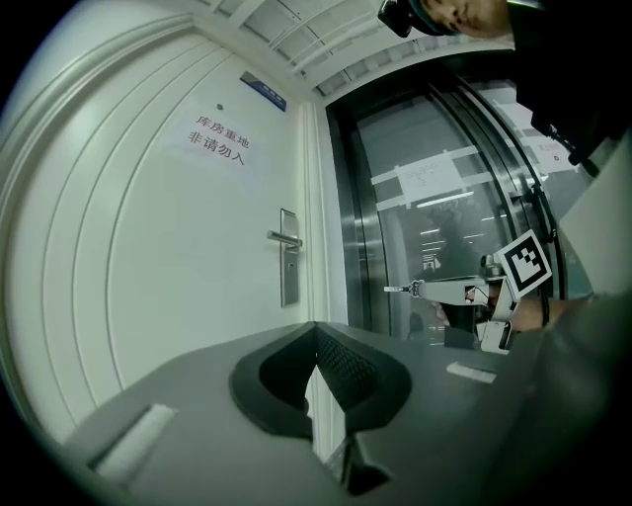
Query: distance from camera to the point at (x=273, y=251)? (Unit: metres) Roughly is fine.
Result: That's 0.46 metres.
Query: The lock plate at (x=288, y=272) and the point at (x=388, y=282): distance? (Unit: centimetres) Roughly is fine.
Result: Approximately 55 centimetres.
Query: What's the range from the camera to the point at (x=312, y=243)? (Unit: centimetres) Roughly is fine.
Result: I'd say 56 centimetres.
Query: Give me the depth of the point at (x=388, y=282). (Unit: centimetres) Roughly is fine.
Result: Somewhere near 74 centimetres.
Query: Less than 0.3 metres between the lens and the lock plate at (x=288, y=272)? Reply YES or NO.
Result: NO.
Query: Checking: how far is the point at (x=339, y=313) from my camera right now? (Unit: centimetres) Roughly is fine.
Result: Estimated at 64 centimetres.
